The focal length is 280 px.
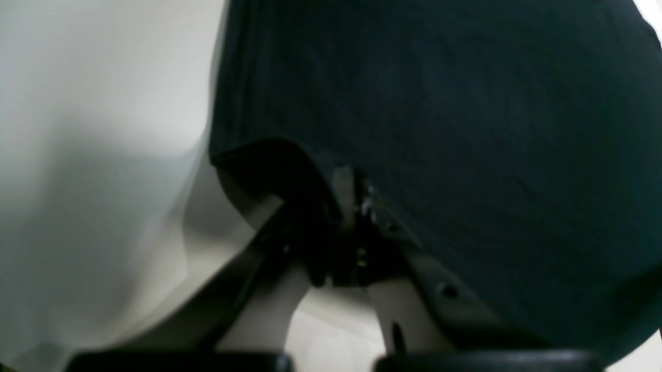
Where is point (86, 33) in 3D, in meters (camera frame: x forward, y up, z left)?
(0.176, 0.100, 0.160)

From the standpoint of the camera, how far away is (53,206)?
5.88 inches

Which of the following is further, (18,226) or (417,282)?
(18,226)

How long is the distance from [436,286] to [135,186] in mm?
171

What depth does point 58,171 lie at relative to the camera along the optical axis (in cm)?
15.4

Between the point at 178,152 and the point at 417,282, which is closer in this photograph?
the point at 417,282

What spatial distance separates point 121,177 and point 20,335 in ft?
0.29

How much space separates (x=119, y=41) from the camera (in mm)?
180

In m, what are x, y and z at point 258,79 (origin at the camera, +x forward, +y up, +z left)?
(0.179, 0.070, 0.050)

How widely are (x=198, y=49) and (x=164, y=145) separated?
0.237 ft

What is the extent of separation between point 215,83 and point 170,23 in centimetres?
5.8

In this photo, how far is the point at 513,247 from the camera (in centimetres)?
17.5

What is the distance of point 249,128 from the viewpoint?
169mm

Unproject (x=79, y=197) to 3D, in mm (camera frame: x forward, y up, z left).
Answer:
(153, -5, 142)

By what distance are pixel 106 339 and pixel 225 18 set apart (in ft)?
0.69

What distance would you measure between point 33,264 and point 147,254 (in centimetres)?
5.4

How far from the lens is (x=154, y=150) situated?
0.552ft

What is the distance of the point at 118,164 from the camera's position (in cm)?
16.2

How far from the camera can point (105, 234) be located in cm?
15.2

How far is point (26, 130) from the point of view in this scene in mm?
156
